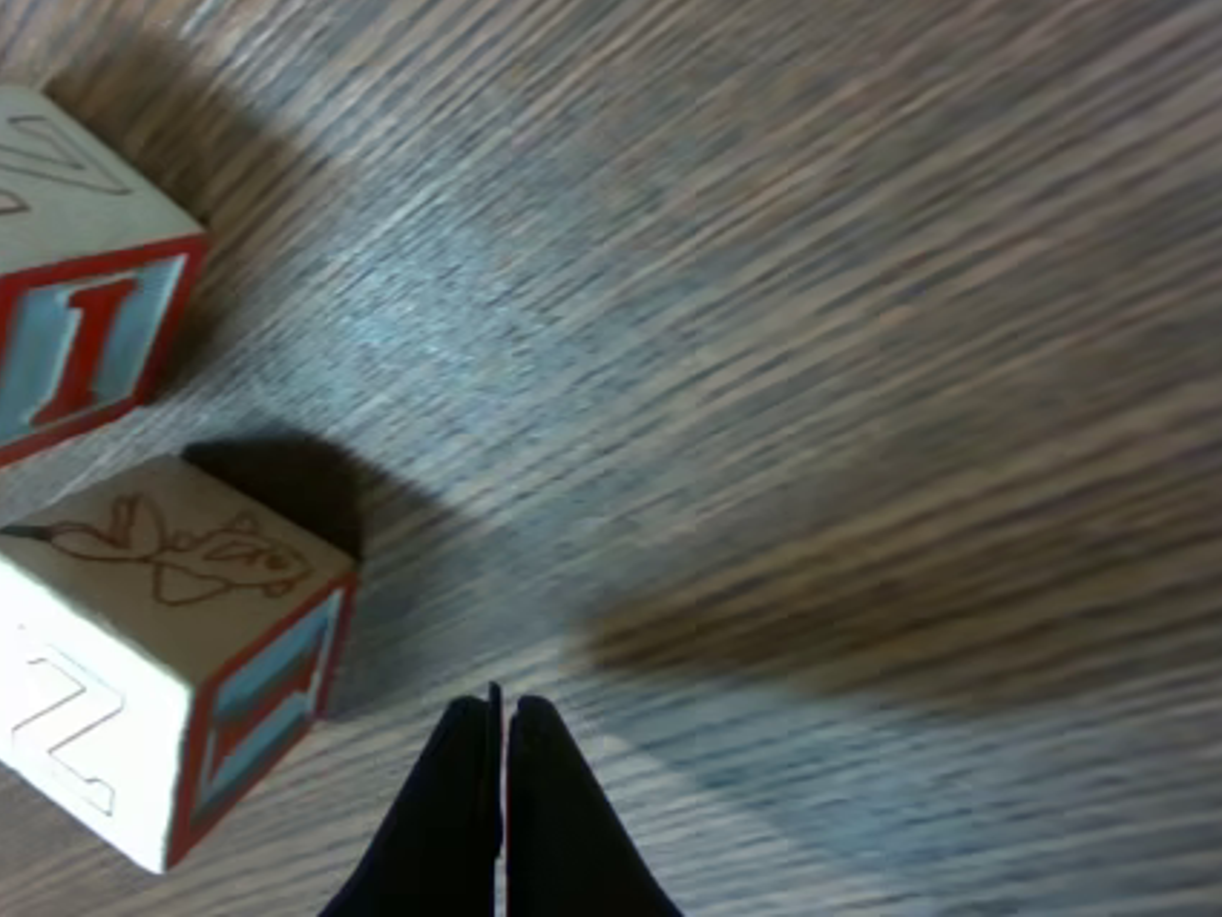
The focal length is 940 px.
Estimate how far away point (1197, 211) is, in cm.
6.8
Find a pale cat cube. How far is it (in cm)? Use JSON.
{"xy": [156, 599], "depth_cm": 9.7}
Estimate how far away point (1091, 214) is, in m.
0.07
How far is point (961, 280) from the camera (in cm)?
7.6
